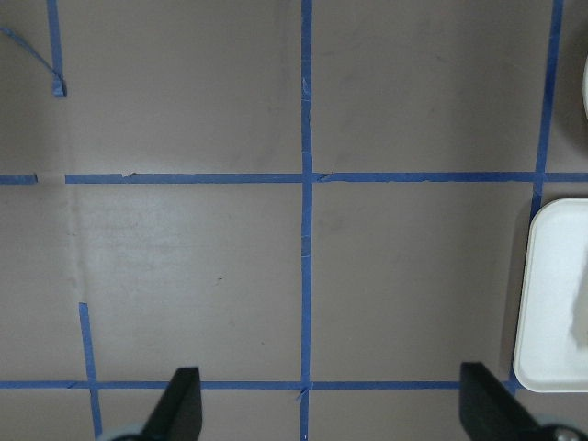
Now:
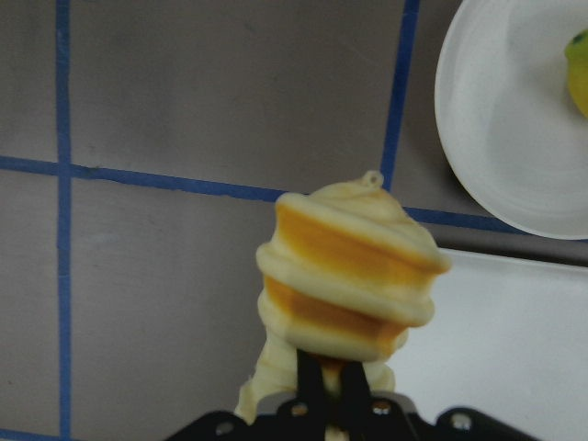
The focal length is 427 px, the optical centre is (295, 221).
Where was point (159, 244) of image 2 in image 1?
[377, 224]
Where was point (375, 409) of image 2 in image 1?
on the gripper
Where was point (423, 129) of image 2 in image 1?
[567, 115]
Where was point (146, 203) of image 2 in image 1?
[367, 194]
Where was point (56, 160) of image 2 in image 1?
[301, 171]
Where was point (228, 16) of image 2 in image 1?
[425, 54]
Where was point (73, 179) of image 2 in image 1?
[313, 184]
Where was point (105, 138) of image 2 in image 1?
[337, 151]
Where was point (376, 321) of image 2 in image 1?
out of view
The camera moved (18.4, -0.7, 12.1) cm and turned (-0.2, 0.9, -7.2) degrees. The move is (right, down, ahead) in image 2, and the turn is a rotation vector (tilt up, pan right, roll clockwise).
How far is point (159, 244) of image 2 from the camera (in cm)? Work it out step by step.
In image 1: (377, 224)
Lens distortion: small
With the camera's turn undone = (377, 224) rotated by (0.2, -0.9, 7.2) degrees = (369, 232)
Parallax in x = 369 - 159 = 210 px
Pixels from centre = 369 - 295 = 74 px
Depth = (focal length · move right - pixels from centre · move ahead) / parallax = (427 · 18.4 - 74 · 12.1) / 210 = (7856.8 - 895.4) / 210 = 6961.4 / 210 = 33.1 cm
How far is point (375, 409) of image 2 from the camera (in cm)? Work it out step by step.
In image 1: it moves with the camera, so can't triangulate
Estimated depth ≈ 11.3 cm
